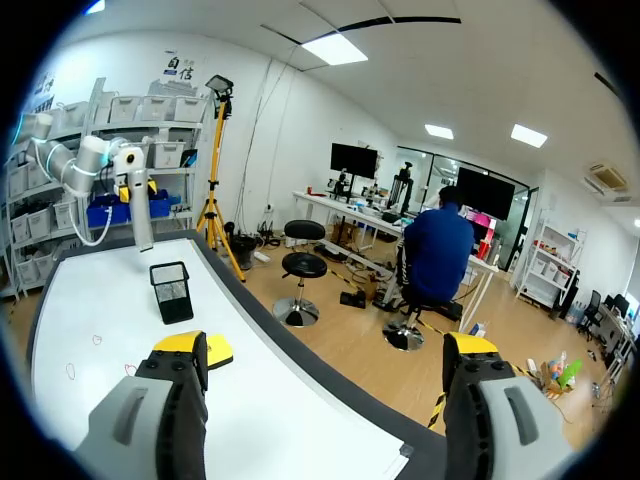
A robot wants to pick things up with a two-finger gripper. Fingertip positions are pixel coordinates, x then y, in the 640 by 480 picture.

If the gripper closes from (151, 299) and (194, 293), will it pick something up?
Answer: Yes

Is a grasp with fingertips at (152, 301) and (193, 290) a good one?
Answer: Yes

